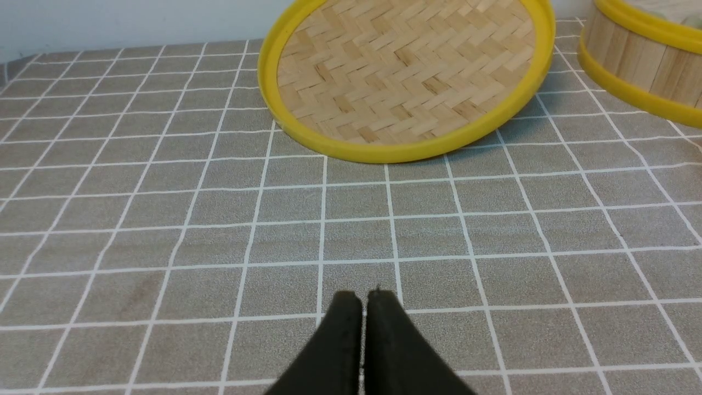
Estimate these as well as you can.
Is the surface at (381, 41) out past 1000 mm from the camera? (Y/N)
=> N
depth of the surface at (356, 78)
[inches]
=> 17.3
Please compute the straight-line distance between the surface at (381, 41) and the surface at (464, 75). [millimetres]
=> 91
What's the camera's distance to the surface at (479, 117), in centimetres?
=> 38.3
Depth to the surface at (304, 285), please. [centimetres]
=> 29.6
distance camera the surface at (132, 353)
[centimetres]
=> 26.6
